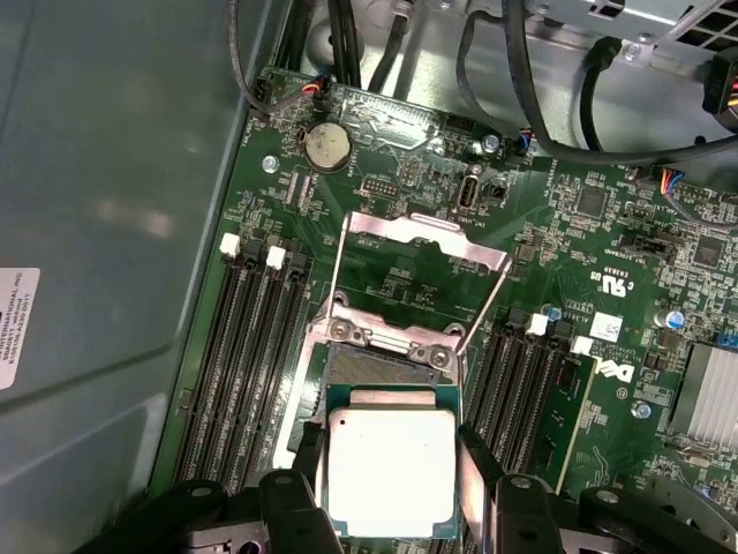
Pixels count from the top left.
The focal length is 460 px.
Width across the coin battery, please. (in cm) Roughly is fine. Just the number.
2
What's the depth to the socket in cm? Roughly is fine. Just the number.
21
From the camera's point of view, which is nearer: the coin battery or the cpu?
cpu
